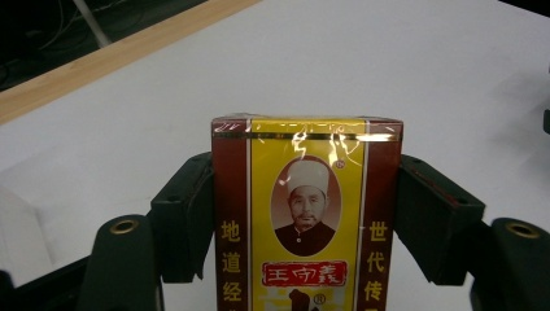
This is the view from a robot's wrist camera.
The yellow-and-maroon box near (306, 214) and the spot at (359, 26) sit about 12.7 inches from each other.
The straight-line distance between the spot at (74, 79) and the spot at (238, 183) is 14.3 inches.
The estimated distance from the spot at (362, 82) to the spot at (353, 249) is 9.2 inches.
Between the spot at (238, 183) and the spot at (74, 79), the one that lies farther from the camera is the spot at (74, 79).
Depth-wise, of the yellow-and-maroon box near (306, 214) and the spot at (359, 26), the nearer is the yellow-and-maroon box near (306, 214).
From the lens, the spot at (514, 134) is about 9.5 inches away.
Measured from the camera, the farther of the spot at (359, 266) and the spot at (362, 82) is the spot at (362, 82).
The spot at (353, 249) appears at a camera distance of 3.4 inches.
